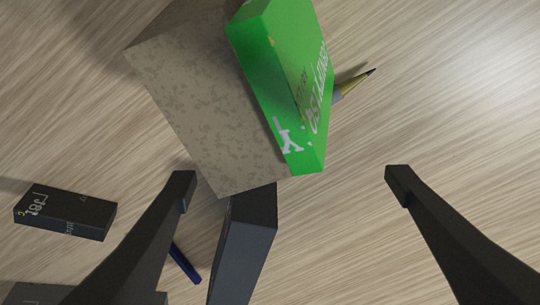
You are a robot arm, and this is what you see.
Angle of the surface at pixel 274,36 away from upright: 12 deg
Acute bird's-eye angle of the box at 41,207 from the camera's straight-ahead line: 70 deg
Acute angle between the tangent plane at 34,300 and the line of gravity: 0 deg
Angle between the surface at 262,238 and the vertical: 90 deg
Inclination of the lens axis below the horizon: 55 deg
